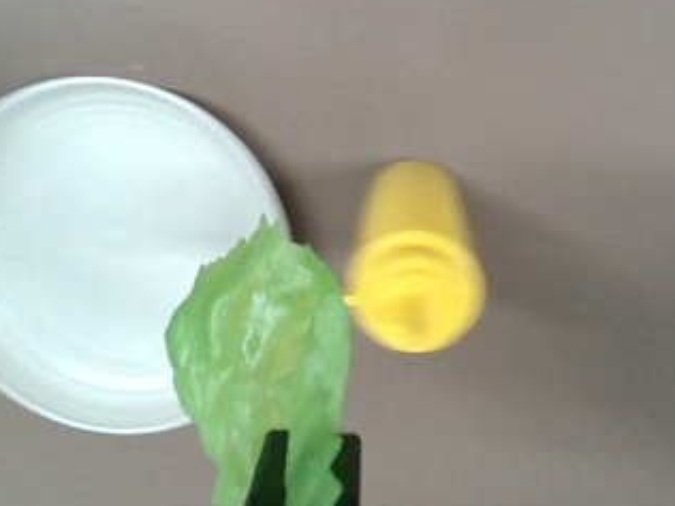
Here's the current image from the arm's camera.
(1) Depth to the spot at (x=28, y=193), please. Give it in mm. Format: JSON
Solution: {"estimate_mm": 454}
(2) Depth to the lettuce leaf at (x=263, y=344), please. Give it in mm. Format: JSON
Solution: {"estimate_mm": 174}
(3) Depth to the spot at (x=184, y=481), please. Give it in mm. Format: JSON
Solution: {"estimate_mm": 510}
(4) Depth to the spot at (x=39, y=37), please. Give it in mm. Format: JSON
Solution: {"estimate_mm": 437}
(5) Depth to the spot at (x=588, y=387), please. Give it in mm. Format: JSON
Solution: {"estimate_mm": 464}
